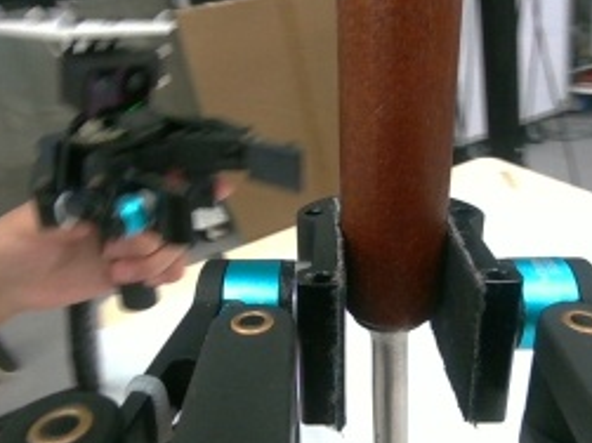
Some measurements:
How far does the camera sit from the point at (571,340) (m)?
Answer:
0.061 m
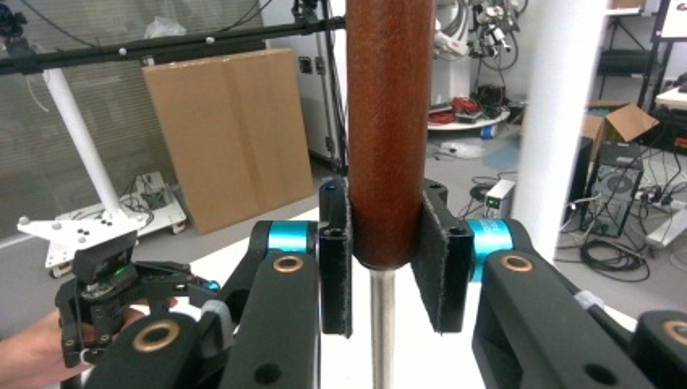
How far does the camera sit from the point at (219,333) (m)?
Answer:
0.060 m
